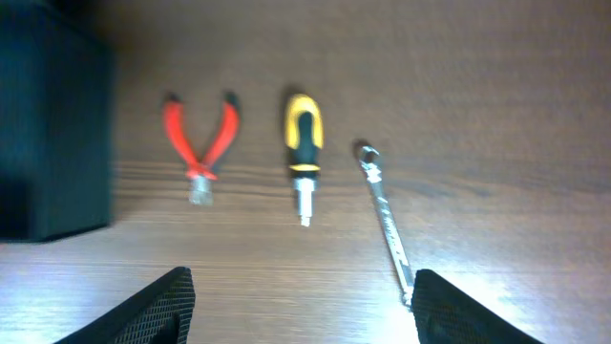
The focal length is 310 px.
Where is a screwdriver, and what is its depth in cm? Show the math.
Pixel: (304, 120)
Edge pixels: (304, 95), (304, 225)
Size in pixels = 225 - 95 = 130 px
Real size ≈ 12.4 cm
Depth = focal length × real size / size in pixels = 310 × 12.4 / 130 = 29.6 cm
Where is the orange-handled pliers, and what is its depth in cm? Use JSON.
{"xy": [200, 168], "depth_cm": 29.9}
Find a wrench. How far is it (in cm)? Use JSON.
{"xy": [368, 153], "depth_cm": 30.0}
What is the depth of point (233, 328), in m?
0.305
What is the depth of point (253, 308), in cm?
30.4
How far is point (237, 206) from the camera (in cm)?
30.6
